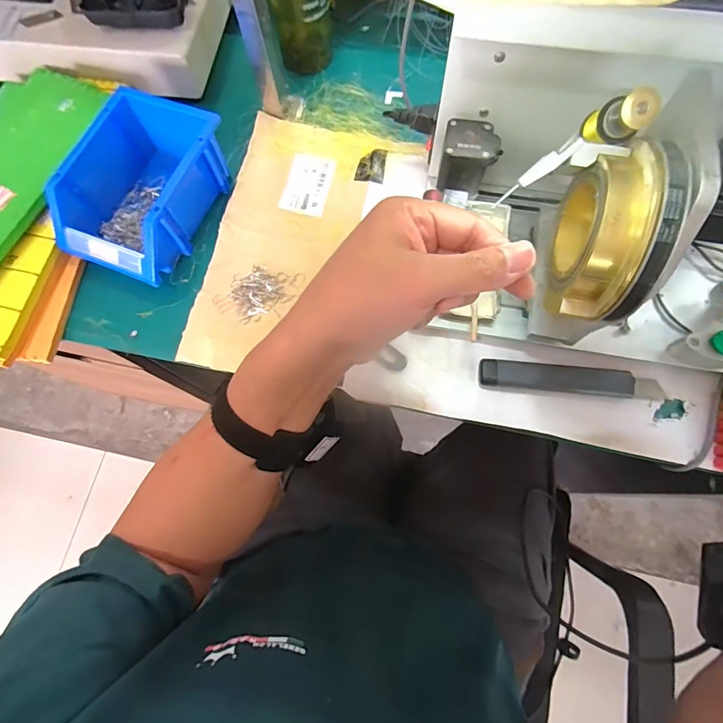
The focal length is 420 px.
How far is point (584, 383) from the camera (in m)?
0.401
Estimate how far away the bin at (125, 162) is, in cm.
44.3
